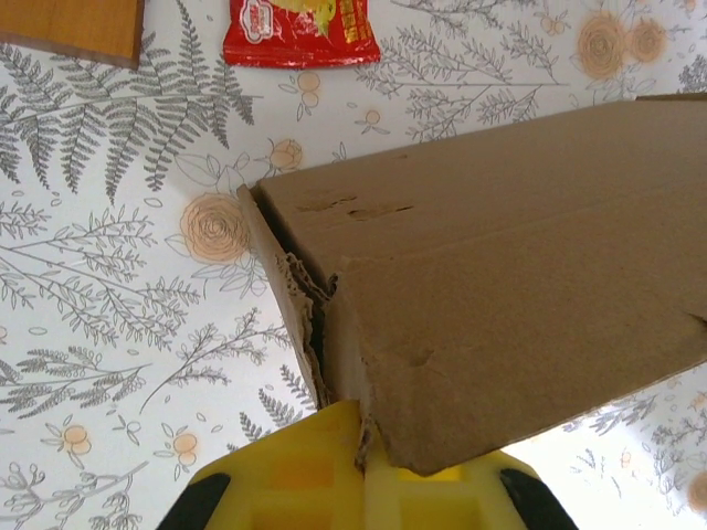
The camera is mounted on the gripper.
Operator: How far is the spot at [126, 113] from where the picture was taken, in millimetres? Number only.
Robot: 224
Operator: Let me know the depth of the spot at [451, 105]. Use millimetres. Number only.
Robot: 276
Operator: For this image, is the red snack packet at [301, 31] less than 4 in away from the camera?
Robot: No.
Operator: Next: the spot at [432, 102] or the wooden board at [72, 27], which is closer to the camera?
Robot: wooden board at [72, 27]
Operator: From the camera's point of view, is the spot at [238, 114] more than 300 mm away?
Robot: No.
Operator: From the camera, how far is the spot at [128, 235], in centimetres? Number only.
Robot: 23.2
